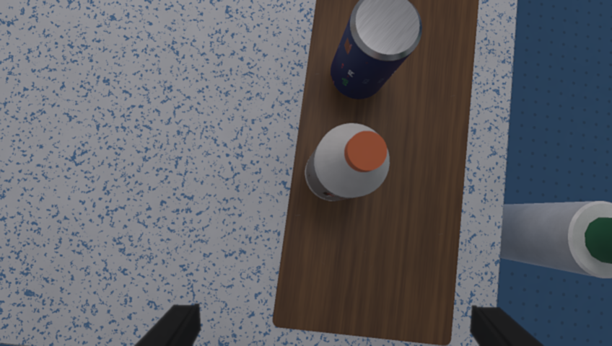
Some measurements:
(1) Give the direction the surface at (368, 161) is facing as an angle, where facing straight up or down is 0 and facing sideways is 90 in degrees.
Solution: 0 degrees
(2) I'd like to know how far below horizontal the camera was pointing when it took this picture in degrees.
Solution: 82 degrees
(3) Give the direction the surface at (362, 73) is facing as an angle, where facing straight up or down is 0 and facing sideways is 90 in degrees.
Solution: 90 degrees
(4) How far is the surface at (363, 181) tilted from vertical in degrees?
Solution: 31 degrees
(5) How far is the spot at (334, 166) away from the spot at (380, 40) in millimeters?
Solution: 122 mm
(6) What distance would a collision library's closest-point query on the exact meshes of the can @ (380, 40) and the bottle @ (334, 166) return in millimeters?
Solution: 59 mm
